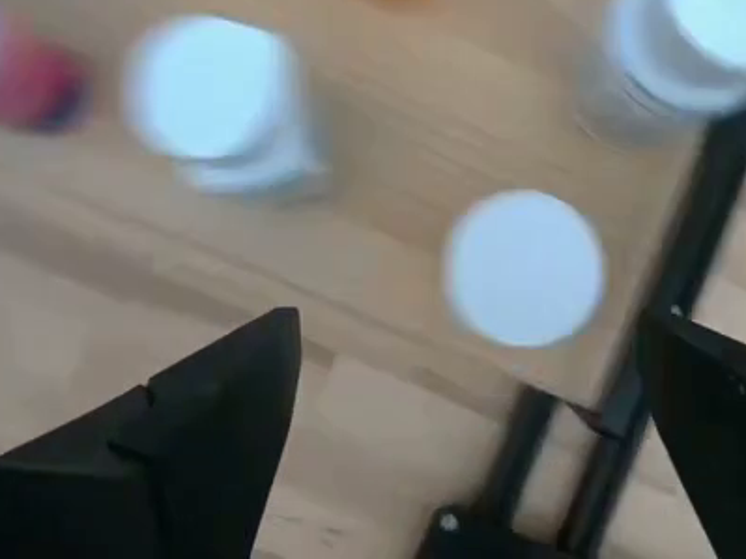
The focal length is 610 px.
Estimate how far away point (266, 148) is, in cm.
17.5
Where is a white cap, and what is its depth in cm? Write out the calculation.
Position in the image: (524, 272)
Edges: (526, 191), (526, 346)
Size in the image = 346 - 191 = 155 px
True size ≈ 4.5 cm
Distance = focal length × true size / size in the image = 610 × 4.5 / 155 = 17.7 cm
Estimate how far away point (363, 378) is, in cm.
38.3
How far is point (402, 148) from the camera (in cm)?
24.2
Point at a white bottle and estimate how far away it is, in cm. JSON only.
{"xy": [718, 15], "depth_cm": 15.6}
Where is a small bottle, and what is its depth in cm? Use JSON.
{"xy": [221, 116], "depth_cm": 15.9}
